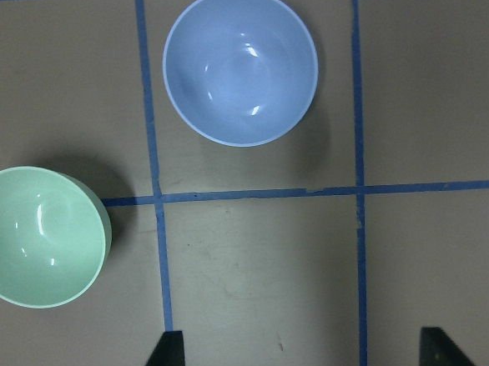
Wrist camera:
1. Distance from the end of the fingers to the green bowl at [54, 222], please. (in cm) Answer in JSON.
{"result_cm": 40.3}
